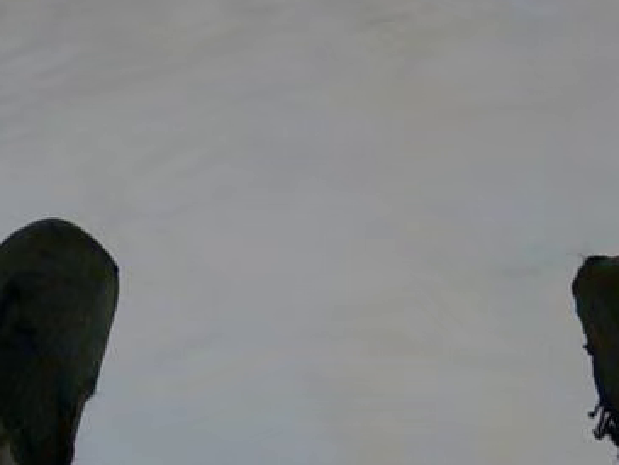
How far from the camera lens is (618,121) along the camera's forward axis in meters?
0.387

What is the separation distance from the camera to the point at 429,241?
33.5 centimetres

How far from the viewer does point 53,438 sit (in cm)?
7.7

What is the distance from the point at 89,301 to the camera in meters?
0.093

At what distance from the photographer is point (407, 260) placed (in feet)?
1.076

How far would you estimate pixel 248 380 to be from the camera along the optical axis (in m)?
0.289

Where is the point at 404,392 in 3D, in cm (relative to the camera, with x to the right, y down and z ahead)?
(3.7, 6.3, 27.5)

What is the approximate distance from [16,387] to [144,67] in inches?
18.82

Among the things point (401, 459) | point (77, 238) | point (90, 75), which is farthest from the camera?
point (90, 75)

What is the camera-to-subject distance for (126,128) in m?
0.453

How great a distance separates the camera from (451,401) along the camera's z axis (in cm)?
27.0

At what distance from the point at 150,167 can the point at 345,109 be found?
0.417ft

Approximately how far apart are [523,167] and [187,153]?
197mm

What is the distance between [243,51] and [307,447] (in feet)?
1.098

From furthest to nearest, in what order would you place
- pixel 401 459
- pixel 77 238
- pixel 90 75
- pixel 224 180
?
pixel 90 75
pixel 224 180
pixel 401 459
pixel 77 238

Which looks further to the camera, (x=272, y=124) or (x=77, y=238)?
(x=272, y=124)

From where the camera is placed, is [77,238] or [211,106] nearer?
[77,238]

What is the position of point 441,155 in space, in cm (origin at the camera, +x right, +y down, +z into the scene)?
(7.4, -4.4, 38.6)

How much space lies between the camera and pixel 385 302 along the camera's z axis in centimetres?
31.0

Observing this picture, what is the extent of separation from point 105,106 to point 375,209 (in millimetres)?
227

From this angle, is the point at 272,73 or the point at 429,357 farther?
the point at 272,73

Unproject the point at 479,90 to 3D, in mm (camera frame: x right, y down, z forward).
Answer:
(106, -89, 431)

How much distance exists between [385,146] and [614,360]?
1.024 ft
